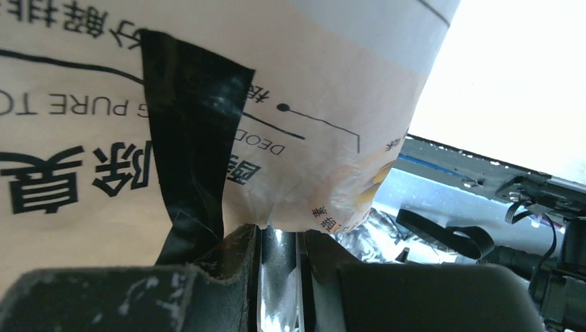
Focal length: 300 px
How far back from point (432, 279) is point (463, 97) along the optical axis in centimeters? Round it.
20 cm

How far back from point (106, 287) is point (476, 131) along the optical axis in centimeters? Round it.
24 cm

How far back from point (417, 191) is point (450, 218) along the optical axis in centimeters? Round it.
8 cm

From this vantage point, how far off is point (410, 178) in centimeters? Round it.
48 cm

